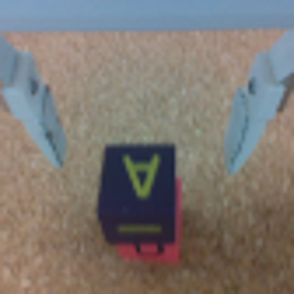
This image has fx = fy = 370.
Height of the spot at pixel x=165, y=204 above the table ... 7 cm.
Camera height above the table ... 21 cm.
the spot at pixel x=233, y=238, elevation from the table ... 0 cm.
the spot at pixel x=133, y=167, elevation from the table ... 7 cm.
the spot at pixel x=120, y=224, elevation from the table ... 6 cm.
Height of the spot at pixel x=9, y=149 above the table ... 0 cm.
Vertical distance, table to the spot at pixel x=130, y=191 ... 7 cm.
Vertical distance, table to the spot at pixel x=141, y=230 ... 5 cm.
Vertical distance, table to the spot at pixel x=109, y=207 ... 7 cm.
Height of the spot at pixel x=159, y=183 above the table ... 7 cm.
